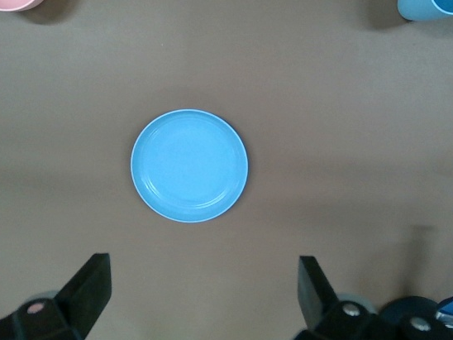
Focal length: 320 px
What direction, left or right, puts the gripper in line with the blue plate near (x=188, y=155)?
Left.
What forward advance puts the fingertips level with the blue plate?
Around 0.395 metres.
